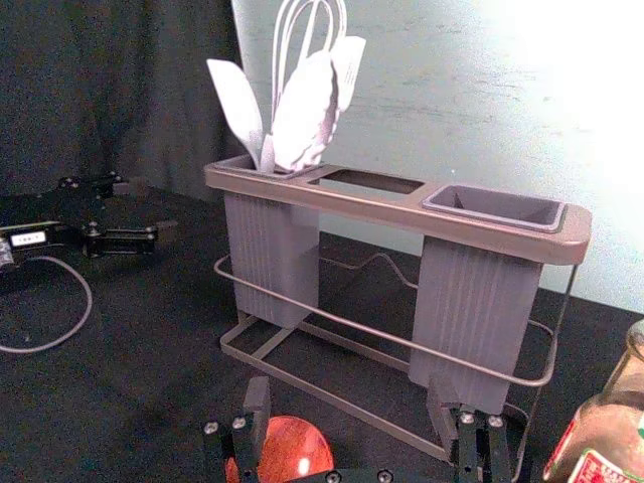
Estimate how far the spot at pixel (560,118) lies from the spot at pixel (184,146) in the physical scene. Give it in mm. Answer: Approx. 715 mm.
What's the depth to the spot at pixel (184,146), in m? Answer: Approx. 0.857 m.
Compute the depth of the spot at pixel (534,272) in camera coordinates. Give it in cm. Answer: Approx. 18.6 cm.
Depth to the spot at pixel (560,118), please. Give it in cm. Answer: Approx. 61.8 cm.
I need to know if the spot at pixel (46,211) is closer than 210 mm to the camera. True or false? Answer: False.
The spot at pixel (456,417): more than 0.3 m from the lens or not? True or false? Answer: False.
